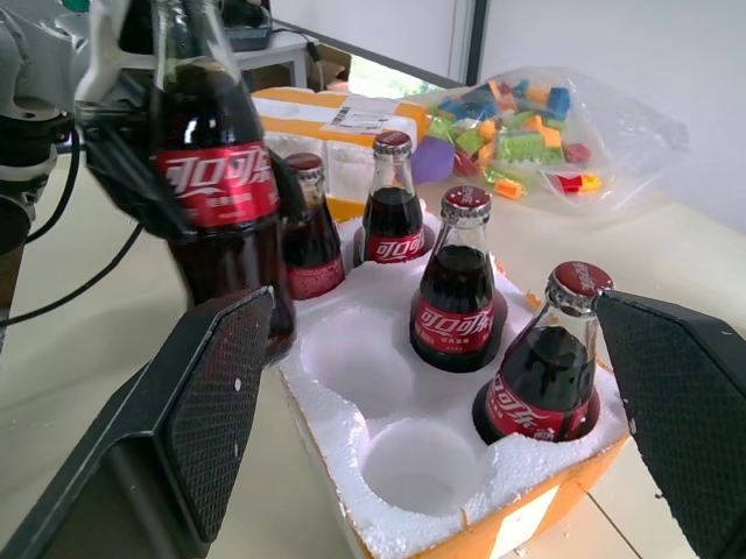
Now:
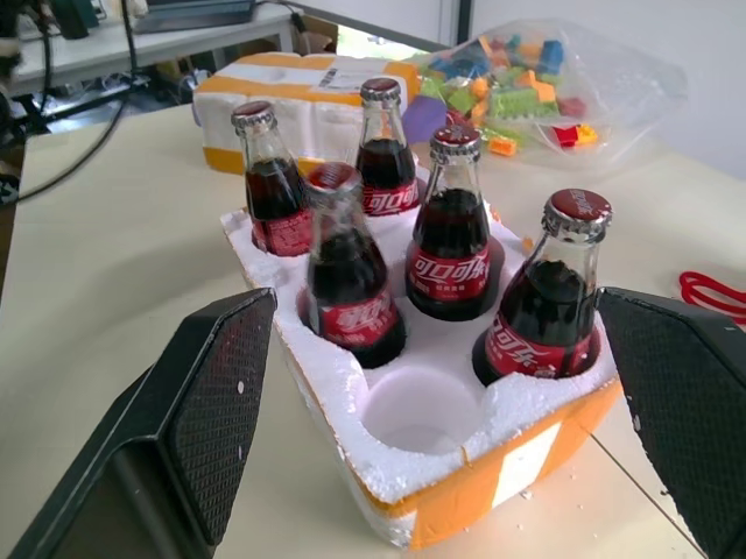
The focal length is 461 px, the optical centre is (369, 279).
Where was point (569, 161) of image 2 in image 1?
[573, 207]
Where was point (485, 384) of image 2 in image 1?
[486, 442]
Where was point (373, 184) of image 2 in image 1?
[381, 232]
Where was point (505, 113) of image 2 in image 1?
[511, 157]
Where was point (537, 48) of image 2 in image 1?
[545, 94]
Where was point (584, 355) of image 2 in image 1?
[583, 419]
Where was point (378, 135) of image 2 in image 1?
[388, 184]
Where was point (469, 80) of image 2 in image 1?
[477, 123]
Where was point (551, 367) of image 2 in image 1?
[551, 430]
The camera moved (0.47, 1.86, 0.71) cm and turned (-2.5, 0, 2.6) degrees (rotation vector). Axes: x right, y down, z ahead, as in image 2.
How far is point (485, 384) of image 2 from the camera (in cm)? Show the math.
Same point in image 1: (486, 442)
Lens distortion: small
Without the rotation = (486, 442) rotated by (2.5, 0, -2.6) degrees = (491, 414)
Parallax in y = 414 - 384 = 30 px
Pixels from centre = 414 - 279 = 135 px
Depth = (focal length * move down - pixels from centre * move ahead) / parallax = (461 * 1.86 - 135 * 0.71) / 30 = (857.46 - 95.85) / 30 = 761.61 / 30 = 25.4 cm
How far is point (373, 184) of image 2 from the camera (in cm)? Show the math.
Same point in image 1: (381, 232)
Lens distortion: small
Without the rotation = (381, 232) rotated by (2.5, 0, -2.6) degrees = (378, 211)
Parallax in y = 211 - 184 = 27 px
Pixels from centre = 211 - 279 = -68 px
Depth = (focal length * move down - pixels from centre * move ahead) / parallax = (461 * 1.86 - (-68) * 0.71) / 27 = (857.46 - (-48.28)) / 27 = 905.74 / 27 = 33.5 cm
